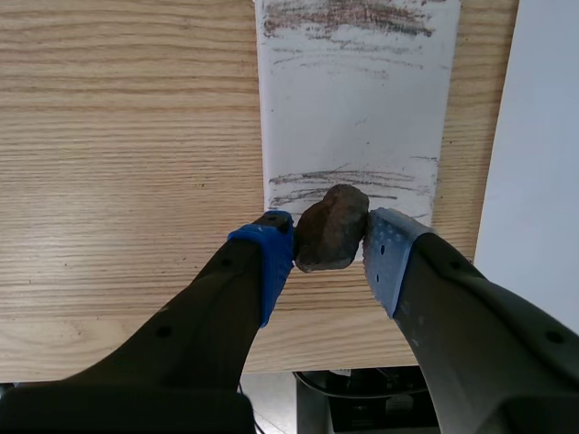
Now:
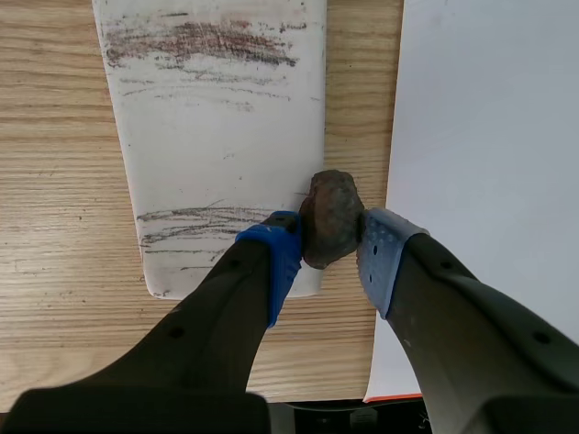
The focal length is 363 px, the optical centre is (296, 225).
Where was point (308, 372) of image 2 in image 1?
[363, 343]
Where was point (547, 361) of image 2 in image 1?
on the gripper
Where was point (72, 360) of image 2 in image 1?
hidden
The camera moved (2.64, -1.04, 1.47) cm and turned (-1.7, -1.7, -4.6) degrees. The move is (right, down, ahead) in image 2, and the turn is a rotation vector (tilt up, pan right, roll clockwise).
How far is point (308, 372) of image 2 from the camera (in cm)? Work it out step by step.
Match in image 1: (363, 343)
Lens distortion: small
Corrected for the turn = (363, 343) rotated by (1.7, 1.7, 4.6) degrees = (364, 337)
Disparity in x = 364 − 308 = 56 px
Pixels from centre = 364 − 296 = 68 px
Depth = (focal length × move right − pixels from centre × move ahead) ÷ disparity = (363 × 2.64 − 68 × 1.47) ÷ 56 = (958.32 − 99.96) ÷ 56 = 858.36 ÷ 56 = 15.3 cm
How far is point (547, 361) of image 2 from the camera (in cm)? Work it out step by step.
Match in image 1: it moves with the camera, so can't triangulate
Depth ≈ 6.5 cm
